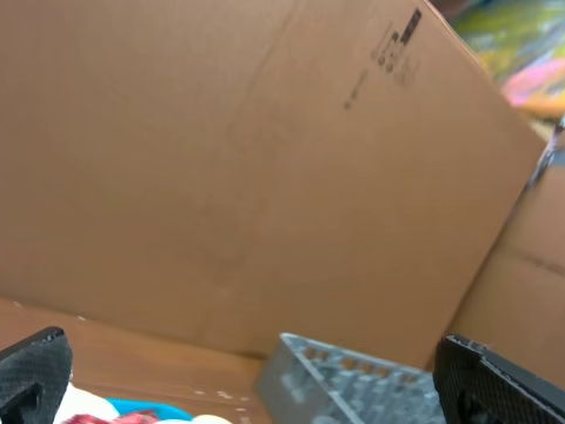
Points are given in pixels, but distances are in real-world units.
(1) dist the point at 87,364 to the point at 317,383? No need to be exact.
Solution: About 13 in apart.
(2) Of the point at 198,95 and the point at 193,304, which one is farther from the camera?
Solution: The point at 193,304 is deeper.
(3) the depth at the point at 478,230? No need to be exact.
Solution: Estimated at 39 in.
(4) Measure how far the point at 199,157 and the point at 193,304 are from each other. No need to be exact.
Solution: The distance is about 11 in.
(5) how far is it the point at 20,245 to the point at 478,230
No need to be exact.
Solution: Just about 39 in.
